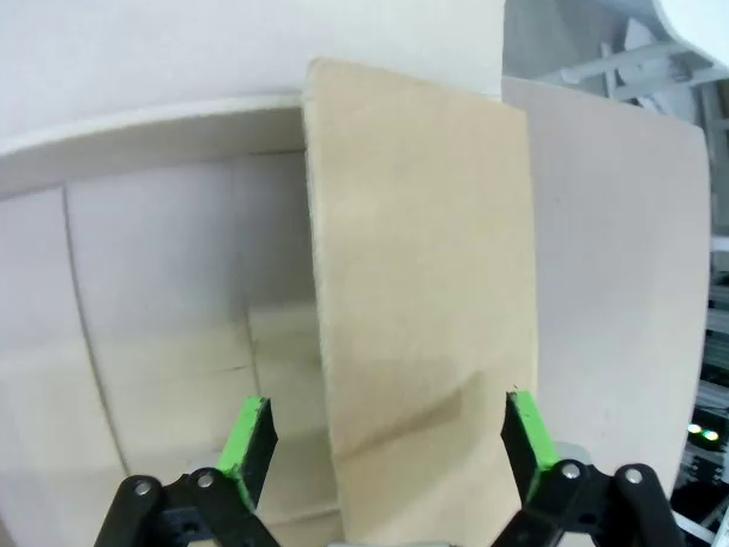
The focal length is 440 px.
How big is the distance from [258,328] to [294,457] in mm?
87

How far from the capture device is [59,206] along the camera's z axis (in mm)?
213

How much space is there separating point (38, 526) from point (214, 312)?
9.09 inches

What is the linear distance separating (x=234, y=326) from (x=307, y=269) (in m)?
0.054

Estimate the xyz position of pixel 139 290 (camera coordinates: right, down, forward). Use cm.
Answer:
(-13.0, 0.9, 23.0)

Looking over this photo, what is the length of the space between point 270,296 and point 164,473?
0.134 m

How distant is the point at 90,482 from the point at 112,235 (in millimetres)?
167

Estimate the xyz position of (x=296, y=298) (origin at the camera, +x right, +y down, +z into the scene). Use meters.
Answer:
(-0.039, 0.014, 0.250)

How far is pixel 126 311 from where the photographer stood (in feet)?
0.751

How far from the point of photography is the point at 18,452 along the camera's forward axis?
218 mm

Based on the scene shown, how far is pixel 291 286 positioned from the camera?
9.82 inches

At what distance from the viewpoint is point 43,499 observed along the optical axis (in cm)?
22.3

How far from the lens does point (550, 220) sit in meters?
0.286

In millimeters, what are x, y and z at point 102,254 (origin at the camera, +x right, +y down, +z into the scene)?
(-152, -12, 224)

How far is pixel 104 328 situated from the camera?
0.227m

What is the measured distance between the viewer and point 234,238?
9.47 inches

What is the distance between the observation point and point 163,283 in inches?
9.18

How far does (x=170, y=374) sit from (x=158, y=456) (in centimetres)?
5.6
